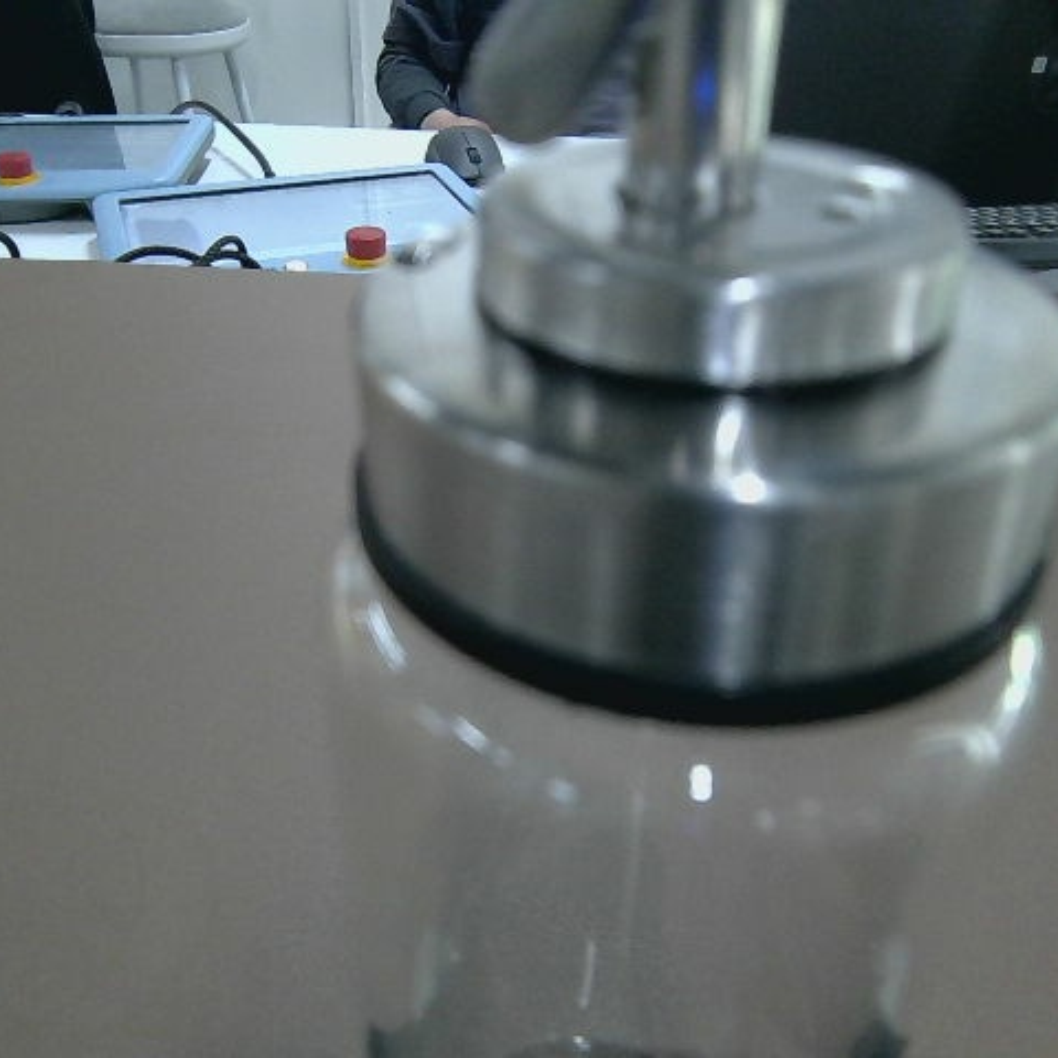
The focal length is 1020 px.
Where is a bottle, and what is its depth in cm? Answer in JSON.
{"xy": [719, 430], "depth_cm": 27.5}
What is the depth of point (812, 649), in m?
0.274
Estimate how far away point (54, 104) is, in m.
1.374
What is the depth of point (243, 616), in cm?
29.4
